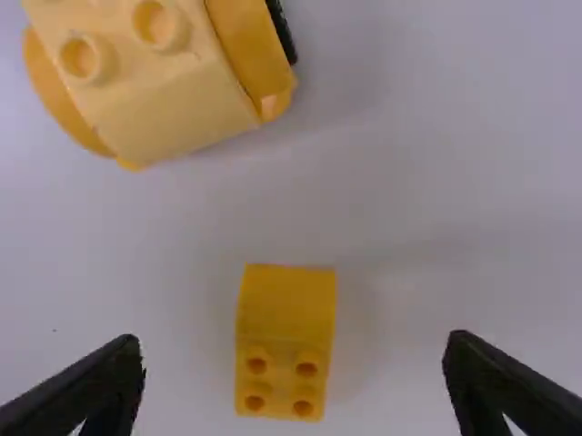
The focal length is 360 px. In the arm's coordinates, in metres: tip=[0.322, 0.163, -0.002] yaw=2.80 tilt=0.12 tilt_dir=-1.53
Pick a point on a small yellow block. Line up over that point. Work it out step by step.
Small yellow block: pixel (286, 341)
Spot straight below the gripper: (296, 323)
Offset right in the picture ≈ -0.002 m
Offset up in the picture ≈ -0.005 m
Picture right, in the arm's axes = (cos(yaw), sin(yaw)) = (cos(2.80), sin(2.80)) = (-0.942, 0.335)
Picture up, in the arm's axes = (-sin(yaw), cos(yaw)) = (-0.335, -0.942)
Move = offset right · picture right + offset up · picture up = -0.002 · (-0.942, 0.335) + (-0.005) · (-0.335, -0.942) = (0.004, 0.004) m
Goal = tip + move = (0.322, 0.163) + (0.004, 0.004) = (0.326, 0.167) m
Length of the move = √(0.004² + 0.004²) = 0.006 m
Lined up before moving (within 0.02 m)? 0.006 < 0.02, so yes
